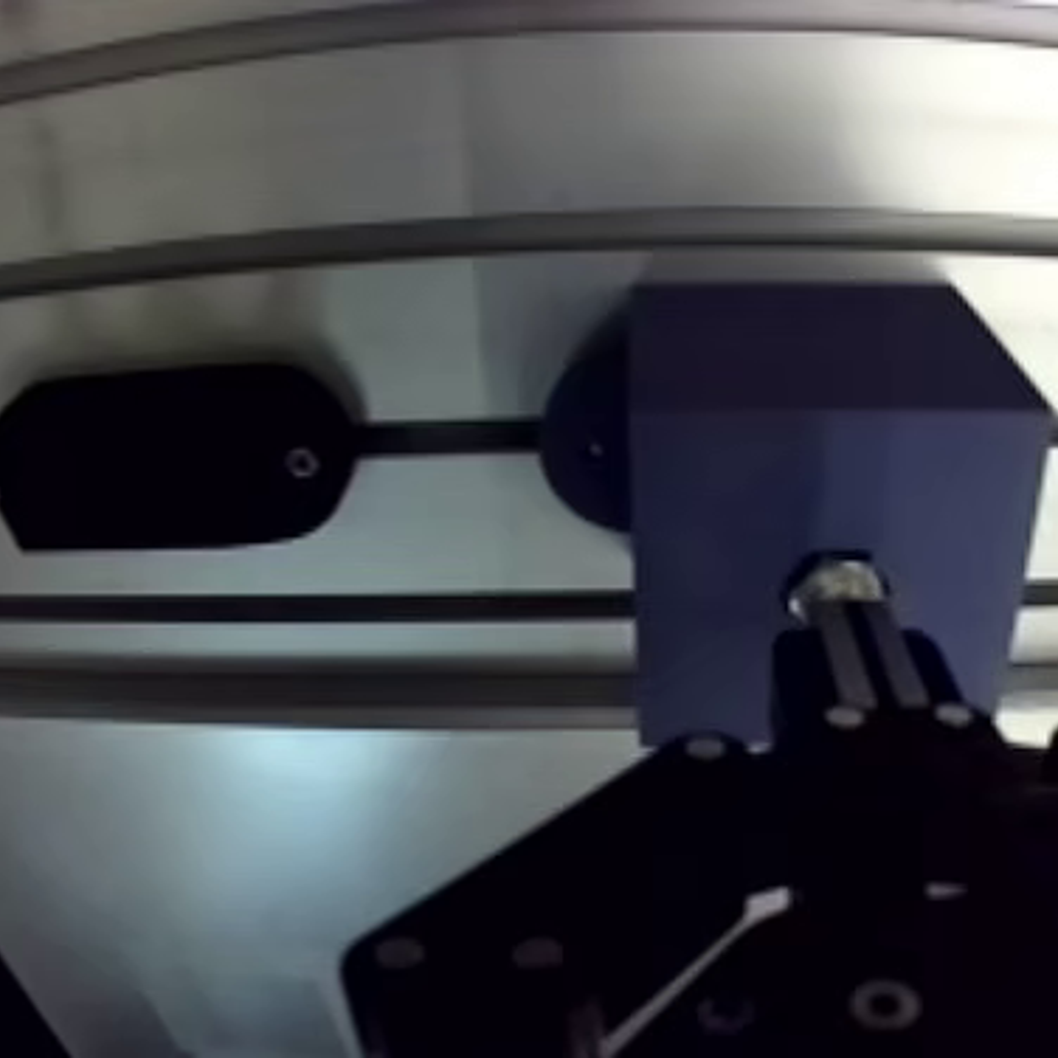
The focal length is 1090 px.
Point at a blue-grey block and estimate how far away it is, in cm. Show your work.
Pixel: (839, 409)
Endpoints: (631, 514), (1034, 507)
Apparent size = √((1034 - 631)² + (514 - 507)²) = 403 px
Actual size ≈ 7.3 cm
Distance = focal length × actual size / apparent size = 1090 × 7.3 / 403 = 19.7 cm
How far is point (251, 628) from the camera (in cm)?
28.7
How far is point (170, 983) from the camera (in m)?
0.359
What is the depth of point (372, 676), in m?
0.297
